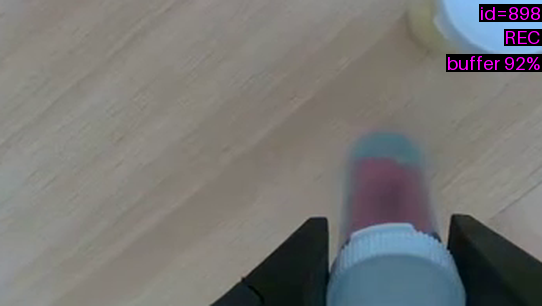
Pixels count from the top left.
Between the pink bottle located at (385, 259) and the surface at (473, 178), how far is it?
Estimated: 0.075 m.
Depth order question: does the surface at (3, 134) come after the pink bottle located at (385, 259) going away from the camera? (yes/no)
yes
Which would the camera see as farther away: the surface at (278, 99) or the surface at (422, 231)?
I think the surface at (278, 99).
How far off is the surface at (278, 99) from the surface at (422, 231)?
Roughly 0.068 m in a straight line.
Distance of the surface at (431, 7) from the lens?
Estimated at 0.138 m.
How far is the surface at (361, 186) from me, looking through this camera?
Its depth is about 0.125 m.
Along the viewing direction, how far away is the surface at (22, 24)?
About 0.158 m.
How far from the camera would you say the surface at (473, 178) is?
Somewhere near 0.147 m.
